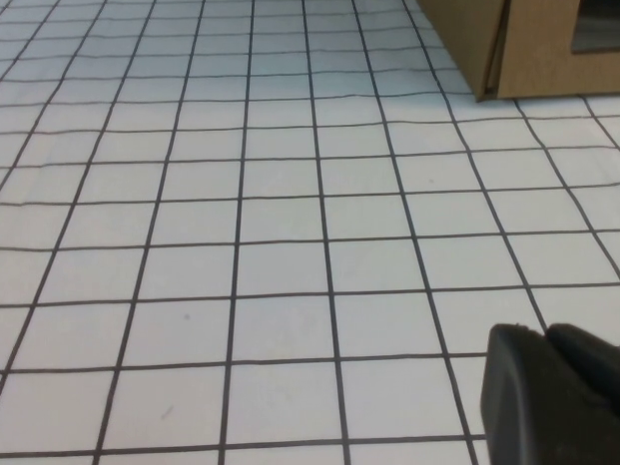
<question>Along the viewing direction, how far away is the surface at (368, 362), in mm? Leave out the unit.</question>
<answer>255</answer>
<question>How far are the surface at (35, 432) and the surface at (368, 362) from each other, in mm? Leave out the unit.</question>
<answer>133</answer>
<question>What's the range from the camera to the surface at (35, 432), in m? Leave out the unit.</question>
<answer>0.234</answer>
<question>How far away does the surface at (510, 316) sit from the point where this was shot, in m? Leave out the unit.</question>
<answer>0.274</answer>
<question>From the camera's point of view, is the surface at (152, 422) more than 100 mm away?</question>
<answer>Yes</answer>
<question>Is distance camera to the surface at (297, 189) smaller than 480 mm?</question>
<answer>Yes</answer>
